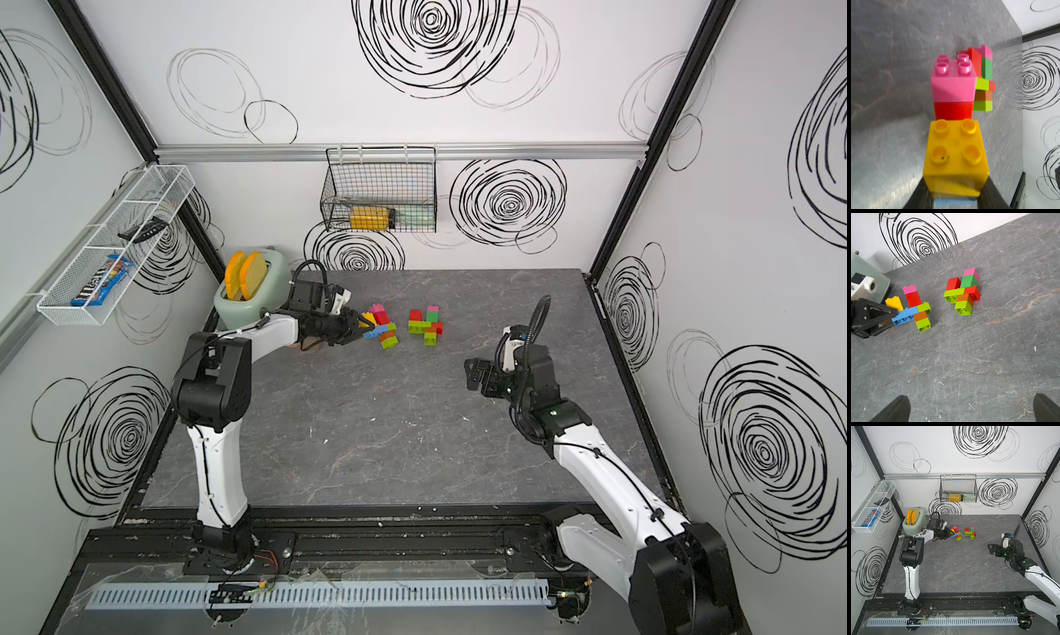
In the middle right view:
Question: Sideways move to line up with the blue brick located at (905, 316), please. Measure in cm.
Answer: Maybe 17cm left.

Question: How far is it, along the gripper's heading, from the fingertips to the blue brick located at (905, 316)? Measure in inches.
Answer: About 10in, forward only.

